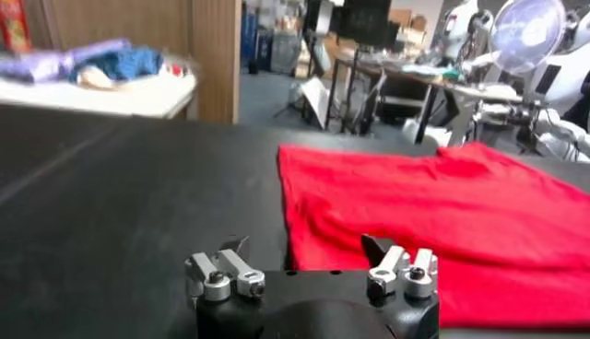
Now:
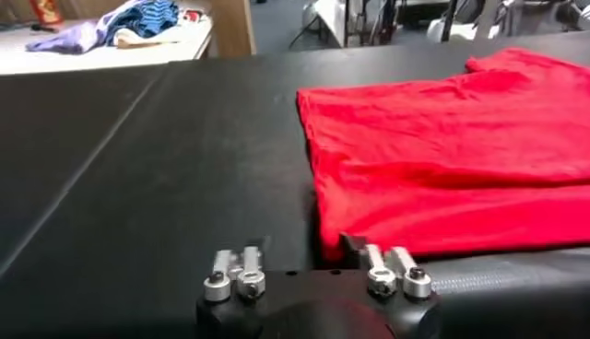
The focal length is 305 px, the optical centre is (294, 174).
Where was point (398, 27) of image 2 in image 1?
[376, 118]
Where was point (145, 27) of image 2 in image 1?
[118, 71]
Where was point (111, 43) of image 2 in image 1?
[72, 81]
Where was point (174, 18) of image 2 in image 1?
[155, 69]
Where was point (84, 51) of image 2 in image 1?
[36, 82]
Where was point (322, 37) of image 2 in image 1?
[305, 116]
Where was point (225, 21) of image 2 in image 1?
[211, 84]
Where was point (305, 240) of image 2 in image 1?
out of view
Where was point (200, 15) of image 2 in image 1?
[185, 70]
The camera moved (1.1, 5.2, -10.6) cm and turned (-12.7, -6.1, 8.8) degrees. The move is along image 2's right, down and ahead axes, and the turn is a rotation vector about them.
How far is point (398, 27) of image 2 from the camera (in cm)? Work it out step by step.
Match in image 1: (376, 118)
Lens distortion: small
Corrected for the turn = (376, 118) rotated by (12.7, 6.1, -8.8) degrees = (403, 24)
Parallax in x = 403 - 398 = 5 px, too small to triangulate
Estimated depth ≈ 352.6 cm
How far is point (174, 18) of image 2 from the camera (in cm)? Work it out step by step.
Match in image 1: (155, 69)
Lens distortion: small
Corrected for the turn = (155, 69) rotated by (12.7, 6.1, -8.8) degrees = (161, 16)
Parallax in x = 161 - 174 = -13 px
Pixels from centre = 161 - 294 = -133 px
Depth = (focal length · move right - pixels from centre · move ahead) / parallax = (305 · 1.1 - (-133) · (-10.6)) / (-13) = (335.5 - 1409.8) / (-13) = -1074.3 / (-13) = 82.6 cm
